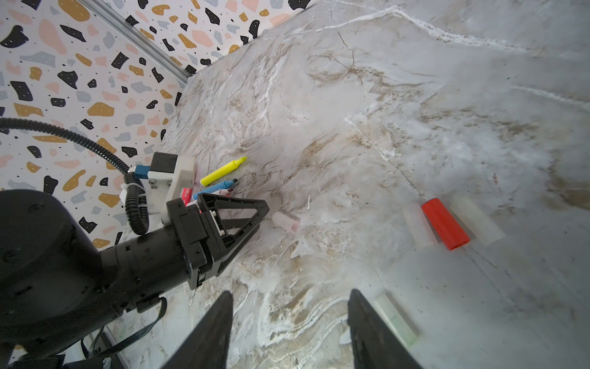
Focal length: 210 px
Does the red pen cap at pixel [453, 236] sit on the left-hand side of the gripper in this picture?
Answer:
No
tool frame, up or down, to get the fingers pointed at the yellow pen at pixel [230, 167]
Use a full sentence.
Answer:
In the gripper frame, the vertical direction toward the yellow pen at pixel [230, 167] is down.
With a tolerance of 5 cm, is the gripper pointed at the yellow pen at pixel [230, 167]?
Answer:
No
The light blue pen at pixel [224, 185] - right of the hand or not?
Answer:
No
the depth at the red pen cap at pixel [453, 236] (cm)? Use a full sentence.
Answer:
Relative to the camera, the red pen cap at pixel [453, 236] sits at a depth of 16.2 cm.
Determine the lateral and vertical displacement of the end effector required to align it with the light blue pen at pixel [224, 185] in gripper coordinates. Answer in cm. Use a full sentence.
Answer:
To line the gripper up with the light blue pen at pixel [224, 185] in its own frame, it should move 12.1 cm left and 8.0 cm down.
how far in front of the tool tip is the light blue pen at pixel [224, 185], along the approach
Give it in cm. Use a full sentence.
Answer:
The fingertips would come level with the light blue pen at pixel [224, 185] after a forward move of 26.5 cm.
